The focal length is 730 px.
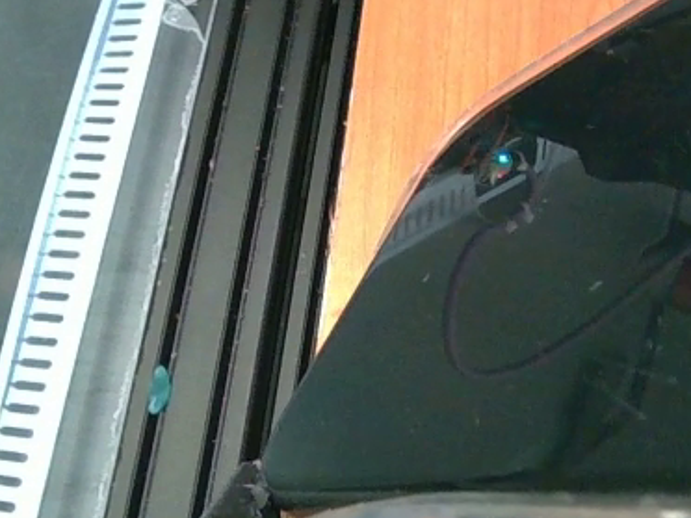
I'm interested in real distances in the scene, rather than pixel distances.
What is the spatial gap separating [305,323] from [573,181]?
10.24 inches

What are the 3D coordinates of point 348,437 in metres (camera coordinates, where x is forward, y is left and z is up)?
(0.085, 0.000, -0.021)

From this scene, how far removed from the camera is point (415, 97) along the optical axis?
14.64 inches

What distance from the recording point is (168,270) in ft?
1.172

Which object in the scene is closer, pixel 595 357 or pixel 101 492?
pixel 595 357

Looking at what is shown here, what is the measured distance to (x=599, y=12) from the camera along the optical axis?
0.374 m

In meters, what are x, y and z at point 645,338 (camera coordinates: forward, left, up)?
(0.069, -0.028, -0.008)

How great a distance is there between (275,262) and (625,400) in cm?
29.3

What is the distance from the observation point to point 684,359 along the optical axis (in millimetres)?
65

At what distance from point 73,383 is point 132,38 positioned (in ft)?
0.637

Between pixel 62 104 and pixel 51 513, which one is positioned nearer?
pixel 51 513

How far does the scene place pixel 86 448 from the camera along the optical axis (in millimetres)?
334

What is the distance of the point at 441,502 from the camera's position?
0.070 metres

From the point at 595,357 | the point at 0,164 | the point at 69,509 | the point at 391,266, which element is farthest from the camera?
the point at 0,164

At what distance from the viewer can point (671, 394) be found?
0.064 m

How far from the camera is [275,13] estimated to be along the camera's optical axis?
1.304 feet

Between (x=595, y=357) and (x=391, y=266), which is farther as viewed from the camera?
(x=391, y=266)

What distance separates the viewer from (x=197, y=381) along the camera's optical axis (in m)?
0.337

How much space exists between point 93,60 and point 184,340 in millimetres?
175

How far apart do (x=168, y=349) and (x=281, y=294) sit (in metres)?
0.060

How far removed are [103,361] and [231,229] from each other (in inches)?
3.47

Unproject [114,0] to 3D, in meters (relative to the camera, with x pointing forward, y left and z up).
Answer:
(0.416, 0.135, 0.150)

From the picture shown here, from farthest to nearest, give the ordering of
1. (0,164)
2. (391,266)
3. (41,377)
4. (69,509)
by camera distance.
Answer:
(0,164), (41,377), (69,509), (391,266)
